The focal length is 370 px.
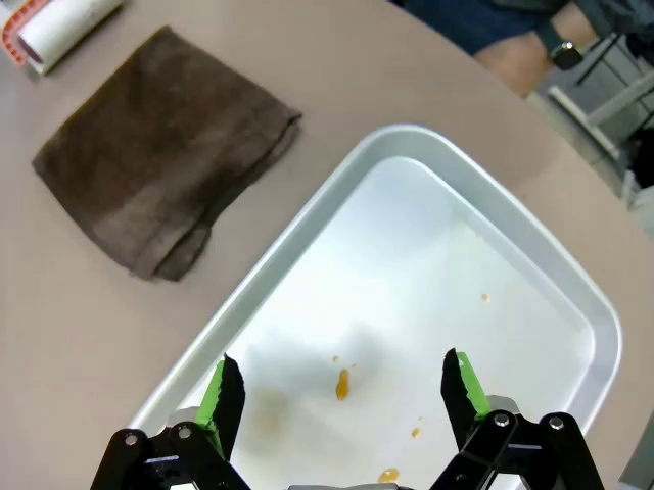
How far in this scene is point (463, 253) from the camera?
0.272 m

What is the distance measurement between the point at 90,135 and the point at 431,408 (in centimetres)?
33.0

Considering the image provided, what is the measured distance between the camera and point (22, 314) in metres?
0.217

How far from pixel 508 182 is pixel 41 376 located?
0.409 meters

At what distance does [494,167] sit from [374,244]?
0.427 feet

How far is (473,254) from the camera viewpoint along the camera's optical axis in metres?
0.273

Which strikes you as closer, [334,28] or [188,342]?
[188,342]

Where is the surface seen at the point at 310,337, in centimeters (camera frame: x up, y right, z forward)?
(-5.7, -1.1, 24.5)

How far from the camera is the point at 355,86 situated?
286 mm

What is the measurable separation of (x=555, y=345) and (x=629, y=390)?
137 millimetres

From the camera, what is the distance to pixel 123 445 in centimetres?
8.7

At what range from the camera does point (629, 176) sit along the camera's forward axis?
1083mm

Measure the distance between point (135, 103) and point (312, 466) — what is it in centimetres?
29.9

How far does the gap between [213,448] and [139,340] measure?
167 millimetres

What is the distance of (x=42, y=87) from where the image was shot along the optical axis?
24.8cm

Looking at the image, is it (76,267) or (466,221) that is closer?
(76,267)

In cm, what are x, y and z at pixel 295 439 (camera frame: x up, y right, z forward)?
(-12.7, -2.1, 23.2)

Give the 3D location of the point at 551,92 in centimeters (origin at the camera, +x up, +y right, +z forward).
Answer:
(58.5, 82.0, 110.9)

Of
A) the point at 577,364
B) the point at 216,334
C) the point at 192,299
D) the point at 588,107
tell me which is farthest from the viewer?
the point at 588,107

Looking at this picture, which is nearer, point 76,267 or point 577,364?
point 76,267

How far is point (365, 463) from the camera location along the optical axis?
0.770 feet

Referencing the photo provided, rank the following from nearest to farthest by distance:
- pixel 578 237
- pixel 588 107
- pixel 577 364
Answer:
pixel 577 364, pixel 578 237, pixel 588 107

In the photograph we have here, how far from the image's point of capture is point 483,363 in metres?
0.260
